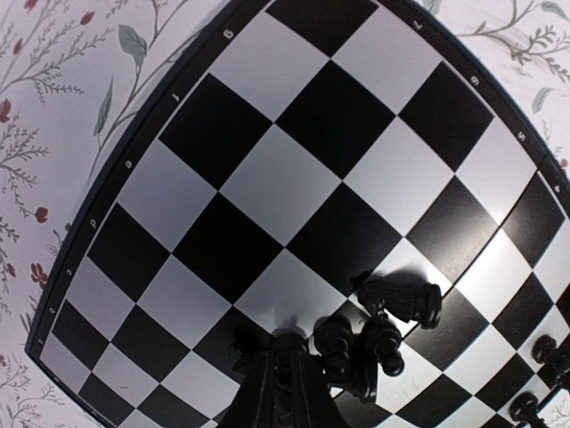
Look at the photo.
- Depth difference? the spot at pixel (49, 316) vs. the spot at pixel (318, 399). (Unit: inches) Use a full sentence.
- With the spot at pixel (318, 399) set to zero depth, the spot at pixel (49, 316) sits at 2.4 inches.
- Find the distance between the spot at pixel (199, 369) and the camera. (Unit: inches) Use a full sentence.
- The range from the camera to the spot at pixel (199, 369) is 4.7 inches.
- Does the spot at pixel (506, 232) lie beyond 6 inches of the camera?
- no
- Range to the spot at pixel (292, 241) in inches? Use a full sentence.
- The z-distance from the camera to the spot at pixel (292, 241) is 4.3 inches.
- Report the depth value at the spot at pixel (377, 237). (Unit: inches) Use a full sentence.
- Seen from the camera, the spot at pixel (377, 237) lies at a depth of 4.2 inches.
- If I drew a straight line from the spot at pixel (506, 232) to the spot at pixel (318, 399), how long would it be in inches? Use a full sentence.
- The distance from the spot at pixel (506, 232) to the spot at pixel (318, 399) is 4.0 inches.
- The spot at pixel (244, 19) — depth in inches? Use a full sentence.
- The camera is separated from the spot at pixel (244, 19) by 3.9 inches.
